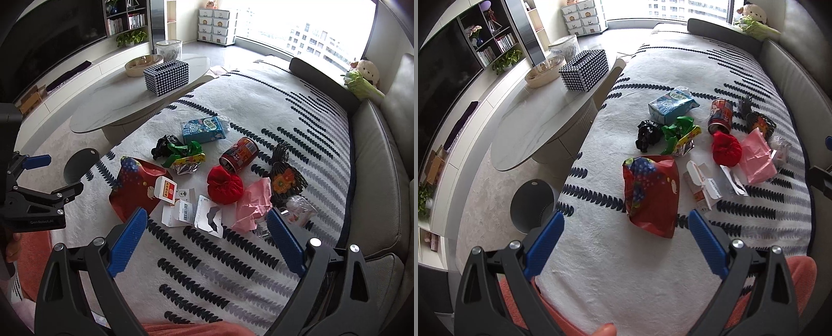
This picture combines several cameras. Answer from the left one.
How much more distant from the viewpoint is the oval marble coffee table located at <134, 101> than the red can located at <240, 155>?

25.1 cm

What's the range from the camera to the blue carton located at <203, 129>?

42.7 cm

Range to the red snack bag located at <134, 186>?

31.9 cm

what depth is the red crumpled ball located at <225, 186> at

34.7 cm

What depth would a depth sensor at the camera report for the grey round bin located at <79, 165>?

62.6 cm

Find the real distance, not the image one, between the point at <104, 90> and the red snack bag located at <134, 186>.

73.5 cm

Say how far the grey round bin located at <79, 165> is from the oval marble coffee table located at <134, 101>.

44.2 cm

Could you estimate how far the point at <166, 45> is from the camera?

73.9 cm

